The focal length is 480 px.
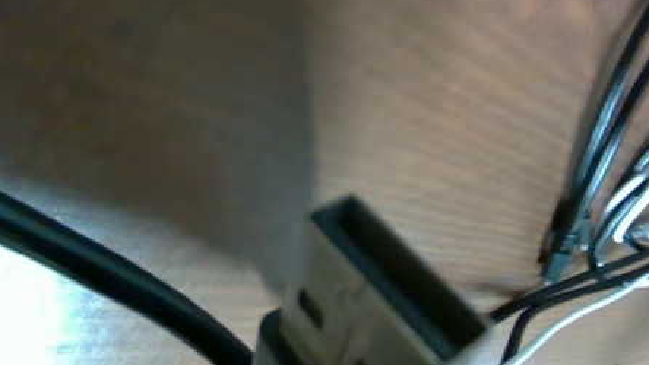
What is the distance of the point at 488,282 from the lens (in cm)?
18.3

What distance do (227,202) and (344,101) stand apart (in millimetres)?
31

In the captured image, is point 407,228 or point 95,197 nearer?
point 95,197

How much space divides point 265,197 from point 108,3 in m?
0.047

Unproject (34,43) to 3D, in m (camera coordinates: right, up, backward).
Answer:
(-0.039, 0.019, -0.063)

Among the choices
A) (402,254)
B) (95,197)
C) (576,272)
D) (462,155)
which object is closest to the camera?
(402,254)

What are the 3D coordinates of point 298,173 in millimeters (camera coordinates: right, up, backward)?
(-6, 2, -101)

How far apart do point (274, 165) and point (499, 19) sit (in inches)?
2.39

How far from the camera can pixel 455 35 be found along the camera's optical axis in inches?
4.12

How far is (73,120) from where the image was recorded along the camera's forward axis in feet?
0.231

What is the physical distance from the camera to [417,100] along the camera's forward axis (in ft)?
0.357

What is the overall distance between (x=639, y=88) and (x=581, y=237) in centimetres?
6.8

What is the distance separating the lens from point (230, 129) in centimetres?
8.6

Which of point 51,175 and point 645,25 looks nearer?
point 51,175

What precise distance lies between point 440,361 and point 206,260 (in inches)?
2.50

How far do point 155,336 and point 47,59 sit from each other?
0.064m

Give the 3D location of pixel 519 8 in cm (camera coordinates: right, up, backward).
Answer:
(4.4, 3.9, -11.1)

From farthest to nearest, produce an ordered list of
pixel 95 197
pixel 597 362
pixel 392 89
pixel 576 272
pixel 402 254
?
pixel 597 362 > pixel 576 272 > pixel 392 89 > pixel 95 197 > pixel 402 254

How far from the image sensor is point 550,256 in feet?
0.651

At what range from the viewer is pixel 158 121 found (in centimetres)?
7.8

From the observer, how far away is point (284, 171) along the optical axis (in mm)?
98

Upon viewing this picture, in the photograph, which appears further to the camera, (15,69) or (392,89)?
(392,89)

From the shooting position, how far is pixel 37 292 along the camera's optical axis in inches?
3.20
